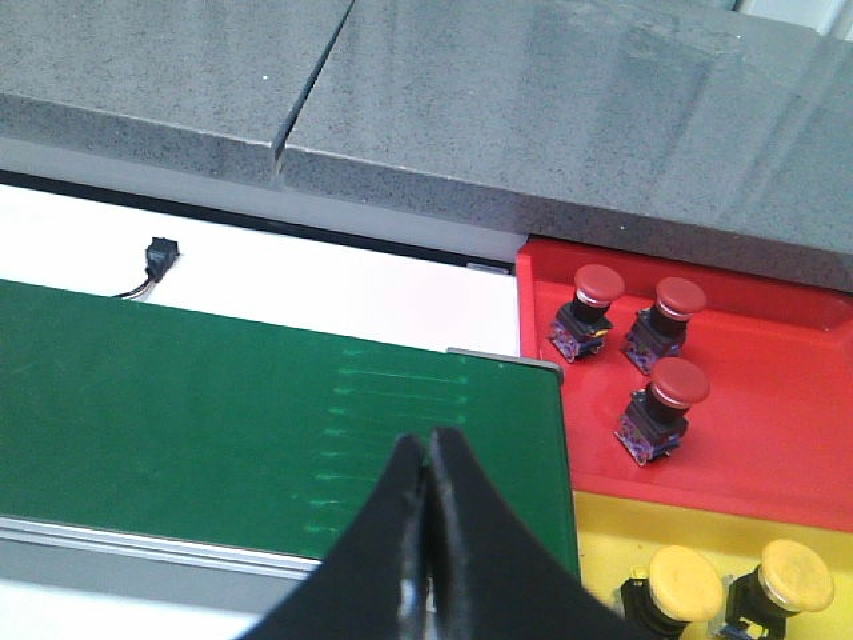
The gripper lines up with the red button near <680, 383> by moving to the right.
The vertical direction in the image that takes the gripper toward the yellow tray near <620, 532> is down.
In image terms, the vertical direction the yellow button near <685, 586> must move to reach the red button near <680, 383> is up.
